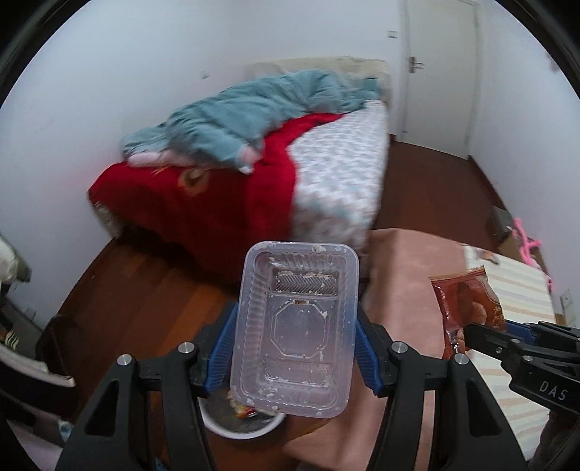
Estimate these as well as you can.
The depth of pixel (203, 183) is 0.678 m.
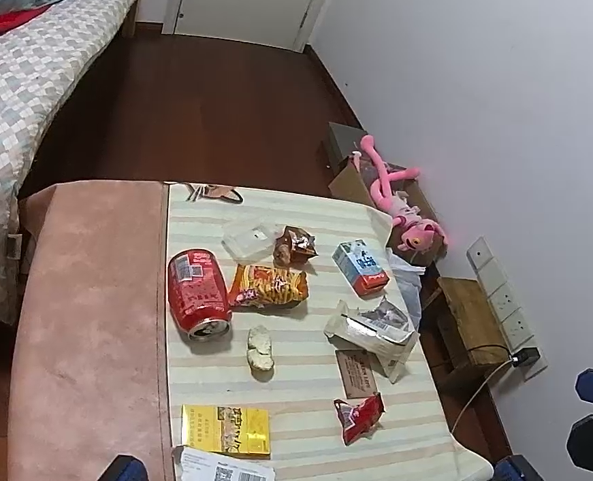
The depth of pixel (274, 187) is 1.535 m.
